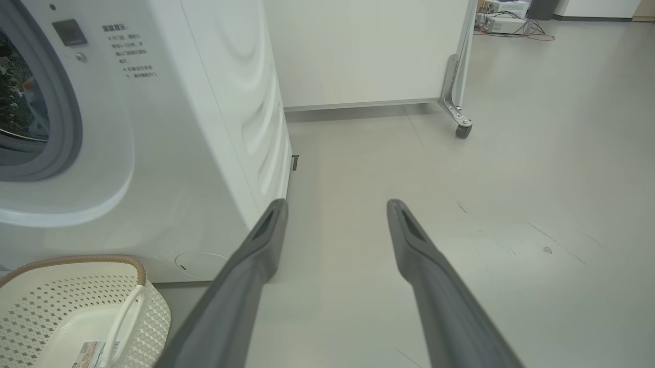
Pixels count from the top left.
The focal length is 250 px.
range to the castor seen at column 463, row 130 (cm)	87.7
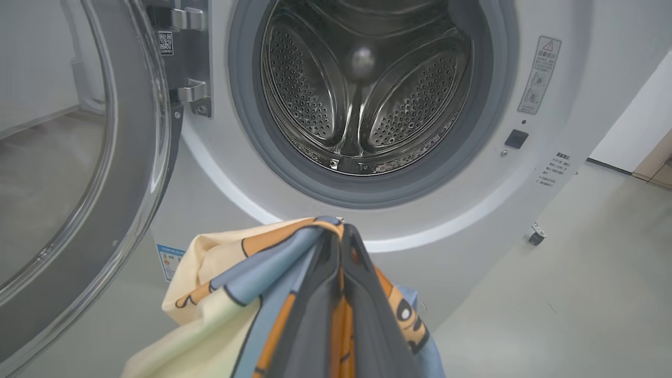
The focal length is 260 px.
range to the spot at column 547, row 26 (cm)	25.0
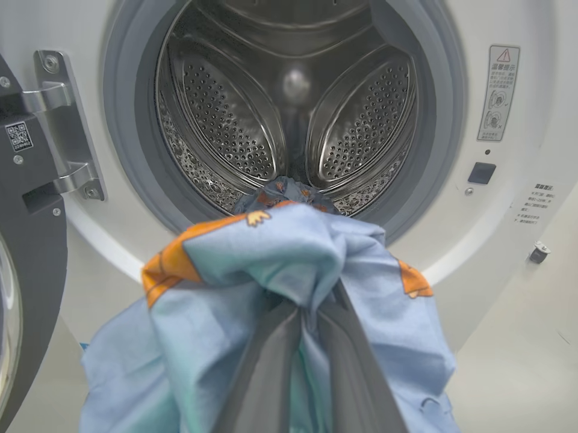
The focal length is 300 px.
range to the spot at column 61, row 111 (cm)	28.0
